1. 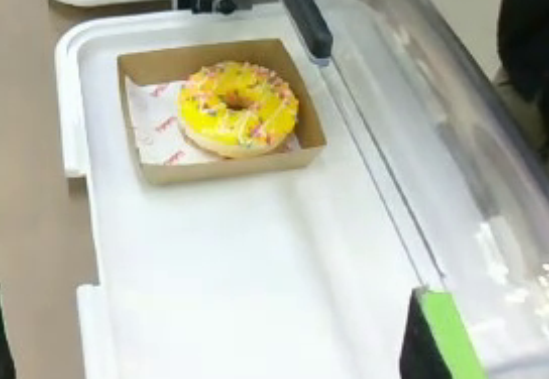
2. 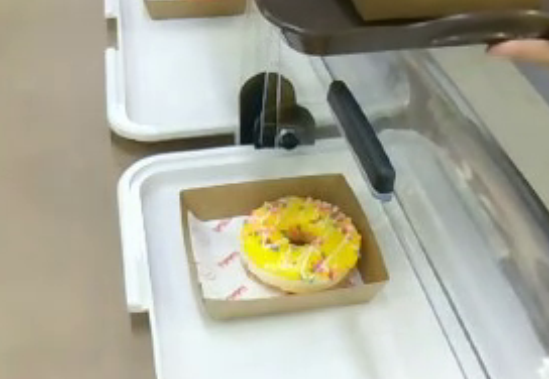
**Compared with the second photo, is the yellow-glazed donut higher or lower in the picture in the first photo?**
Higher

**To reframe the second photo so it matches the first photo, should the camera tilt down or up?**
Down

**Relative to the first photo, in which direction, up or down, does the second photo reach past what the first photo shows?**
Up

